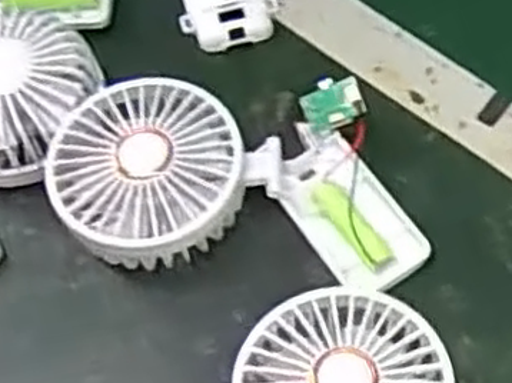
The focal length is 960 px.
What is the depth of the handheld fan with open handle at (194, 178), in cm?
44.9
